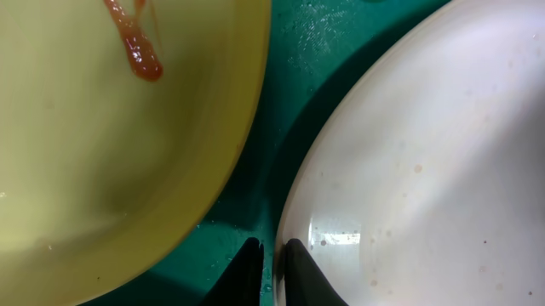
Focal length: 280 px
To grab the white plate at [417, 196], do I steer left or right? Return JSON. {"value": "right"}
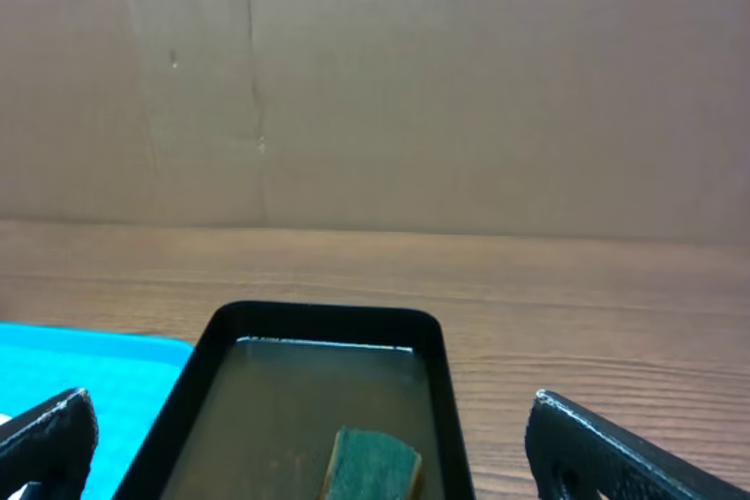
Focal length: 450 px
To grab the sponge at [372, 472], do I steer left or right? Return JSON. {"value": "right"}
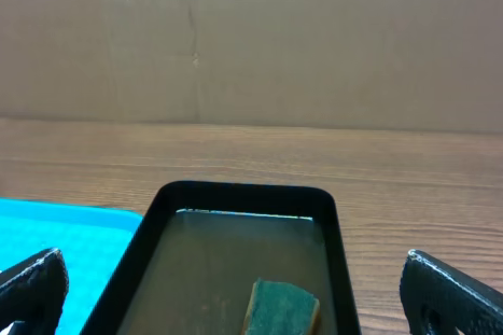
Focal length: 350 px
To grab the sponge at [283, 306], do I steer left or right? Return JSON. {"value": "right"}
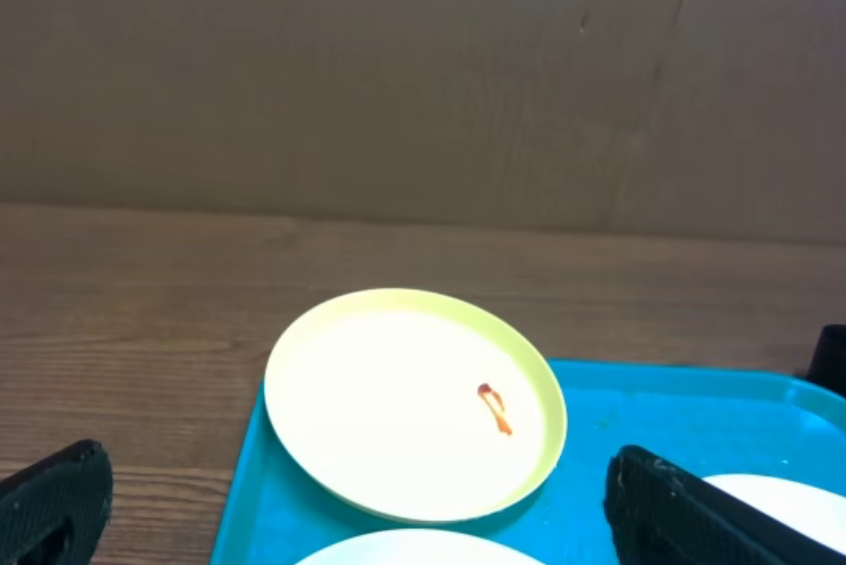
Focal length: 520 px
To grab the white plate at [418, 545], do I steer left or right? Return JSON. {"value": "right"}
